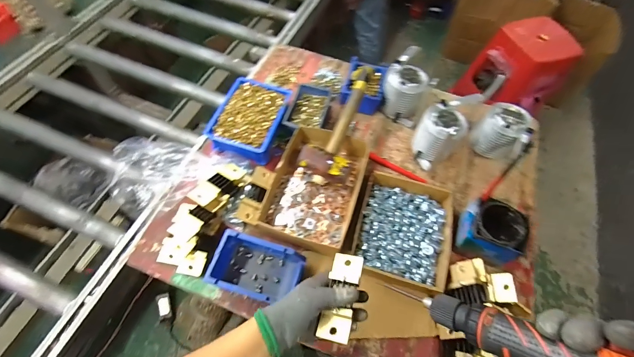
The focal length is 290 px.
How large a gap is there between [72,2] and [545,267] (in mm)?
2260

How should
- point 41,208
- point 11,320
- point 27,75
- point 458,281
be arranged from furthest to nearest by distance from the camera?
point 27,75
point 11,320
point 41,208
point 458,281

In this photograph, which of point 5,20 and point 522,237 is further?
point 5,20

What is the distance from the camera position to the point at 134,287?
690 mm

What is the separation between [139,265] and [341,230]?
1.368ft

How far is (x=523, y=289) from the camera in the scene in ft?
1.92

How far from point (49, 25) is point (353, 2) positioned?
3.637 feet

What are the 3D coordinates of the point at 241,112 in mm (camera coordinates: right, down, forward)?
(-180, -158, 701)

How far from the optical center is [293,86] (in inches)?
32.86

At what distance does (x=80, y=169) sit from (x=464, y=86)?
6.168ft

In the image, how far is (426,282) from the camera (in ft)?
1.84

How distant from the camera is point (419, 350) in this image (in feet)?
1.76

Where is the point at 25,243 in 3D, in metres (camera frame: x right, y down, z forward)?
(-1.468, 0.327, 1.491)

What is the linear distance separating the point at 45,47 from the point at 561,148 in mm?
2449

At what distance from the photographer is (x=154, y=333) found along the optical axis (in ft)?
4.05

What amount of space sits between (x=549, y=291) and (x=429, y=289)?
1254 mm

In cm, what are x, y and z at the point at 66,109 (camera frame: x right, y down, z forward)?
(-127.8, -35.3, 150.8)

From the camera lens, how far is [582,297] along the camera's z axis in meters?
1.31

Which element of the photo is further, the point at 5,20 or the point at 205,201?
the point at 5,20

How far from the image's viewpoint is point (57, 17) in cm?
94.0

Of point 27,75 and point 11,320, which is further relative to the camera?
point 27,75

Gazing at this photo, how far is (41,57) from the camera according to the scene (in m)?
0.94

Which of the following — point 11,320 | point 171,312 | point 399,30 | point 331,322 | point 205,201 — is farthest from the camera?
point 399,30
